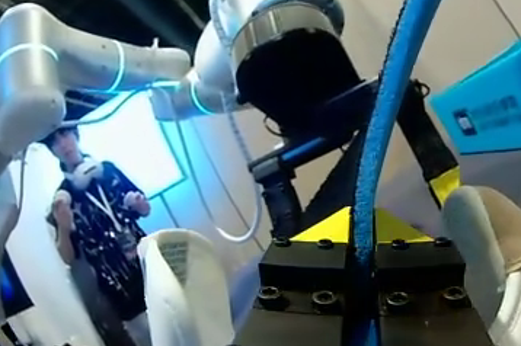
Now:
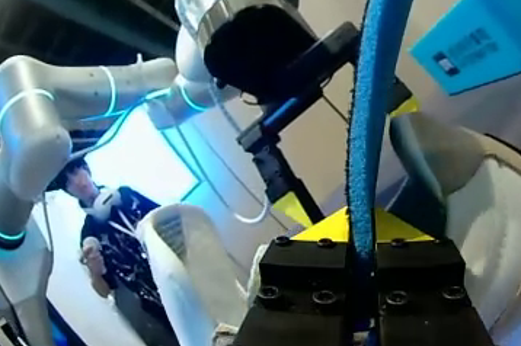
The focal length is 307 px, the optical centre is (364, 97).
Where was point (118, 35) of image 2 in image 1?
[140, 13]
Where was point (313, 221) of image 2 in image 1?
hidden
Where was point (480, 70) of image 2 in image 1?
[501, 136]
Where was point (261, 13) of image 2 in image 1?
[311, 38]
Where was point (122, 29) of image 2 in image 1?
[145, 9]
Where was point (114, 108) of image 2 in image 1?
[118, 86]
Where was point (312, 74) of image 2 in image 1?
[347, 117]
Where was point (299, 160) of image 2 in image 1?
hidden
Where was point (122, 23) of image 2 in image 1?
[145, 2]
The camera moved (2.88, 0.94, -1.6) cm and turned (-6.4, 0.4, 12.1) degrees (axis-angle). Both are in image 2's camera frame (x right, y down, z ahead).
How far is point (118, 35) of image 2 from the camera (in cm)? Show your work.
Same point in image 1: (140, 13)
Lens distortion: too large to triangulate
Depth ≈ 395.5 cm
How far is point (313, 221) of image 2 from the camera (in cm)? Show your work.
Same point in image 1: hidden, so can't triangulate
Depth ≈ 19.3 cm
